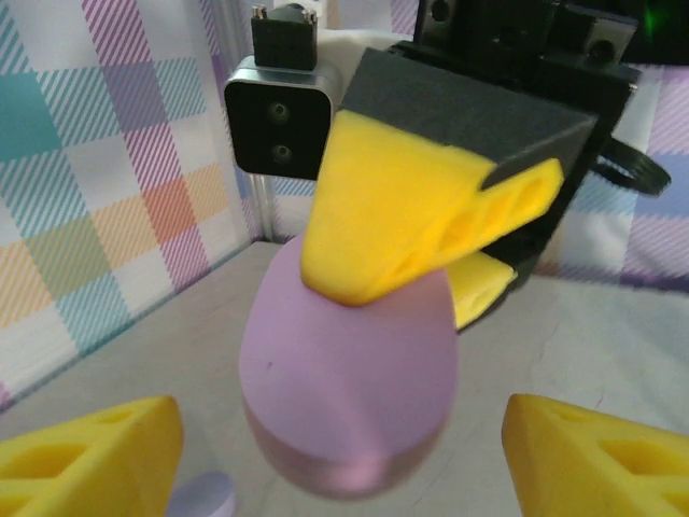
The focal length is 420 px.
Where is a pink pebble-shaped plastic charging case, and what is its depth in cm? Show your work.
Pixel: (350, 387)
Opposite edges: (242, 350), (452, 399)
Span in pixels = sqrt((452 - 242)^2 + (399 - 350)^2) = 216 px
Real span: about 4.0 cm
Distance from the camera = focal length * real span / span in pixels = 420 * 4.0 / 216 = 7.8 cm
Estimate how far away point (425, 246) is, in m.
0.081
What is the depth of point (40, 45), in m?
0.493
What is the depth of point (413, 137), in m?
0.082
